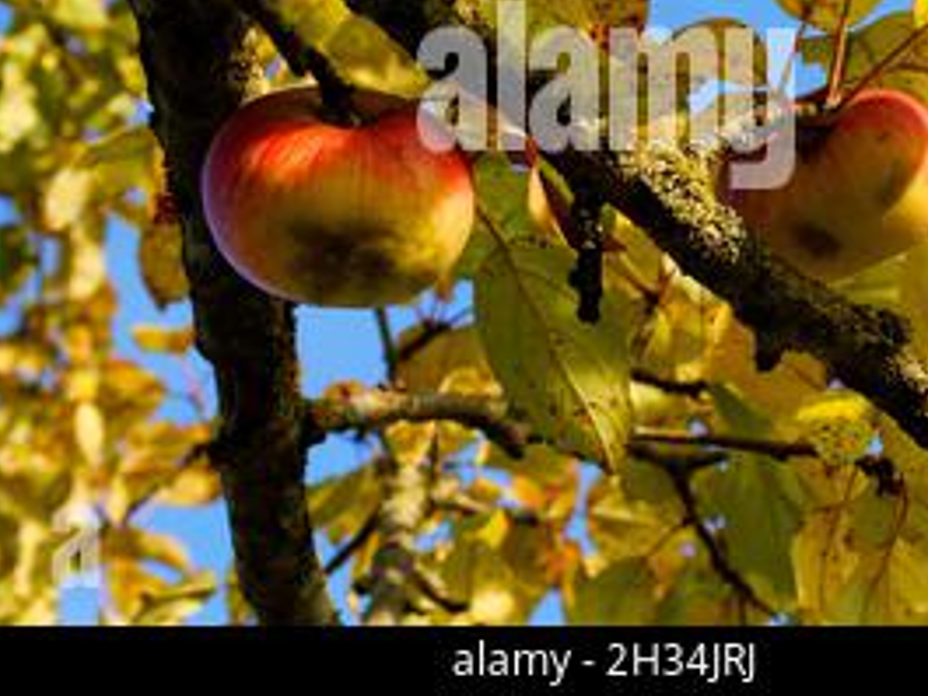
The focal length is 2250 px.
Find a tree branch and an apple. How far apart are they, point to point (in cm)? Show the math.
Tree branch: pixel (719, 239), depth ≈ 53.9 cm
Apple: pixel (337, 201), depth ≈ 56.0 cm
Difference across the image ≈ 9.4 cm
Depth difference = 56.0 − 53.9 = 2.1 cm
Distance = √(difference across the image² + depth difference²) = √(9.4² + 2.1²) = 9.6 cm
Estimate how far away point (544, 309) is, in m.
0.607
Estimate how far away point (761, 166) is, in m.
0.610
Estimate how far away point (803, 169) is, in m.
0.602
